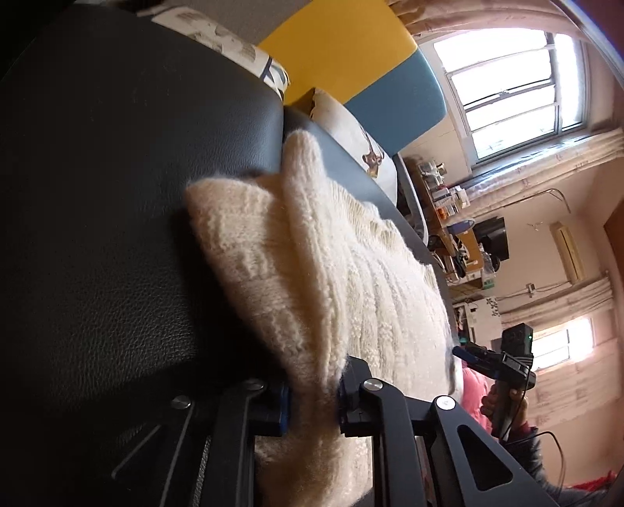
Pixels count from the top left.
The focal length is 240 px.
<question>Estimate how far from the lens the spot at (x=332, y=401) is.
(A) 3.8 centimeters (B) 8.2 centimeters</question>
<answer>(B) 8.2 centimeters</answer>
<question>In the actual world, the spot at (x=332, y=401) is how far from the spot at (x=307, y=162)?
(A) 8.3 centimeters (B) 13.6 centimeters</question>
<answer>(B) 13.6 centimeters</answer>
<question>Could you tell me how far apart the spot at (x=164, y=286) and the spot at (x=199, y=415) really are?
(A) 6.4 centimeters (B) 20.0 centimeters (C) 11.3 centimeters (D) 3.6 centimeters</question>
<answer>(A) 6.4 centimeters</answer>
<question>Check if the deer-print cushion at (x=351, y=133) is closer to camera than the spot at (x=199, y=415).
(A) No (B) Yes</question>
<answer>(A) No</answer>
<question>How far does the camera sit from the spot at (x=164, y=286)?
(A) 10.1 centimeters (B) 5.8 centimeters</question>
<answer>(A) 10.1 centimeters</answer>
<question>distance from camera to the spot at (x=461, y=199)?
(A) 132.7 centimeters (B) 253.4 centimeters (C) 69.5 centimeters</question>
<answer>(A) 132.7 centimeters</answer>
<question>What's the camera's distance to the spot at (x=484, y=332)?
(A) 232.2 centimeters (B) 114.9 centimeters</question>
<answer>(A) 232.2 centimeters</answer>
